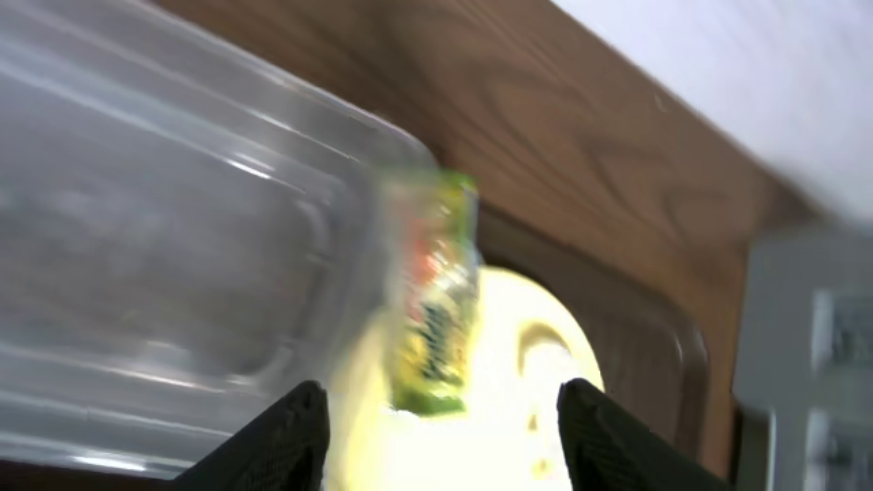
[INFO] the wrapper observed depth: 25 cm
